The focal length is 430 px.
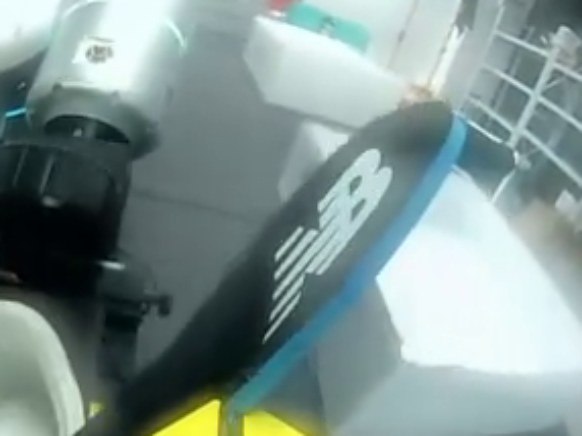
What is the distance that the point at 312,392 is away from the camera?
32.8 centimetres

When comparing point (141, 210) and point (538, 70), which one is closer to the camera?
point (141, 210)

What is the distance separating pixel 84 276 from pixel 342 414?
20.3 centimetres

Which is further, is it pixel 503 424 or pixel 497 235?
pixel 497 235

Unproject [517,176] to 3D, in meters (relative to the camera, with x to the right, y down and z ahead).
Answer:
(2.008, -0.387, 3.407)

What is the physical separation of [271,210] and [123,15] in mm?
335

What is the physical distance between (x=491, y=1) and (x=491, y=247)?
4718 millimetres

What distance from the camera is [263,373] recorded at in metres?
0.105

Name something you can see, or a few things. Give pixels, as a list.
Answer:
- insole (281, 274)

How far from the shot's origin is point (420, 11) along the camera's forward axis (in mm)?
3990

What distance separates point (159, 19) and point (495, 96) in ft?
15.814

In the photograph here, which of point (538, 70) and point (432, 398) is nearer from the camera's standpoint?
point (432, 398)

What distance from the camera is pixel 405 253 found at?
0.354 meters

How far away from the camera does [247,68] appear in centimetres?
113.0

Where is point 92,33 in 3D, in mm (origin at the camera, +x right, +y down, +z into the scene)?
(-121, -118, 232)

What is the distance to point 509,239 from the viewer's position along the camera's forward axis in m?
0.500

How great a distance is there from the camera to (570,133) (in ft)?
10.308

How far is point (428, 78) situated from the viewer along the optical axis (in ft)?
14.353
